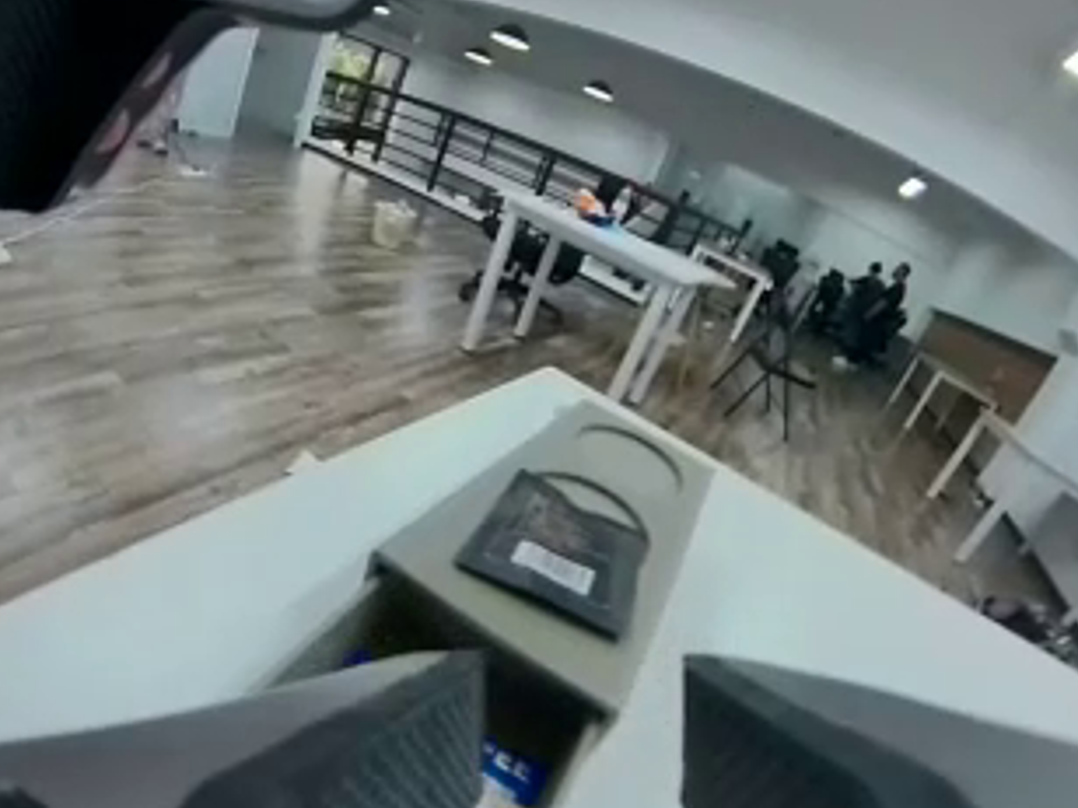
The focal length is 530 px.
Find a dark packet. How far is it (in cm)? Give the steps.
Position in the image: (561, 536)
Edges: (487, 515), (634, 583)
Size in pixels = sqrt((634 - 487)^2 + (583 - 515)^2) = 162 px
Physical size ≈ 7.3 cm
Depth = focal length * physical size / size in pixels = 530 * 7.3 / 162 = 23.9 cm
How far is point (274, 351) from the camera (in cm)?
172.9
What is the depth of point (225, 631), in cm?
19.5
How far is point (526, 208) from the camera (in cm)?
206.1
